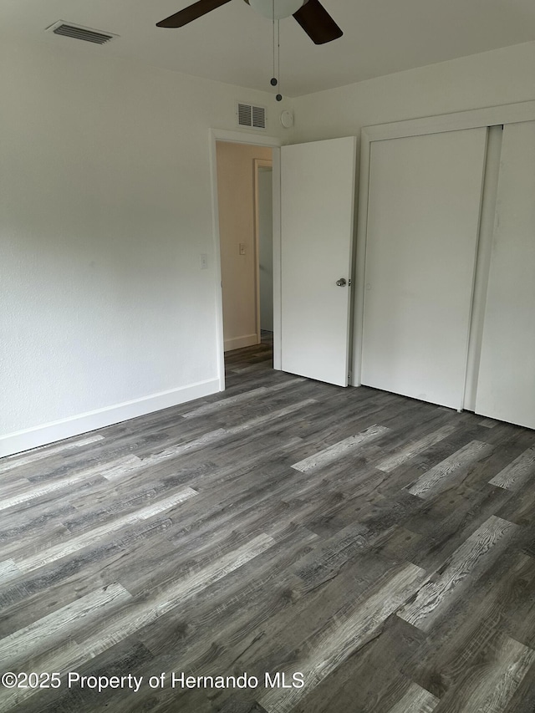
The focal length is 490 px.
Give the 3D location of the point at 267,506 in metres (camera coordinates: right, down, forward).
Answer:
(0.00, 0.81, 2.66)

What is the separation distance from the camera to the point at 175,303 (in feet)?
13.2

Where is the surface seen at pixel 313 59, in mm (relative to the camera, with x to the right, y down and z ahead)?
(326, -2084, 3457)

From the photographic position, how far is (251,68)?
3.62m

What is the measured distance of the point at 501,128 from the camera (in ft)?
11.1

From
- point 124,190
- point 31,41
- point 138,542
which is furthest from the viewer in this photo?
point 124,190

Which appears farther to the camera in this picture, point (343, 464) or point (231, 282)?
point (231, 282)

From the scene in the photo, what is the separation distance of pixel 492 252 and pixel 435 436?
1.38 m

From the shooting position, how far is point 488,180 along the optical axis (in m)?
3.50

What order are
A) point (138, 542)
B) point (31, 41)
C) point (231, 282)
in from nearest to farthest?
1. point (138, 542)
2. point (31, 41)
3. point (231, 282)

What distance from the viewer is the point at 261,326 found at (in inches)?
277

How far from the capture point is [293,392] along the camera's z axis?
174 inches

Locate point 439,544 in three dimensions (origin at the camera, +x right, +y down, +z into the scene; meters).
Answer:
(0.81, 0.89, 2.33)

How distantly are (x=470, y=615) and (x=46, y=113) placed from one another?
3567 millimetres

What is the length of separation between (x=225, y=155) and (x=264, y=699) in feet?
16.9

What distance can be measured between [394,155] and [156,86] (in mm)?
1895

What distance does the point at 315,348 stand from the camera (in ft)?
15.3

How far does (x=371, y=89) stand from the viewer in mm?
3975

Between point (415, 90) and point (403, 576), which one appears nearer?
point (403, 576)

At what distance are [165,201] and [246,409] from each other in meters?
1.76

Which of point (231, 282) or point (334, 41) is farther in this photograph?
point (231, 282)

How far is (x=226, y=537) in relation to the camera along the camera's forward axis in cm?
240

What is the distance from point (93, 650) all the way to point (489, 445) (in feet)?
8.78
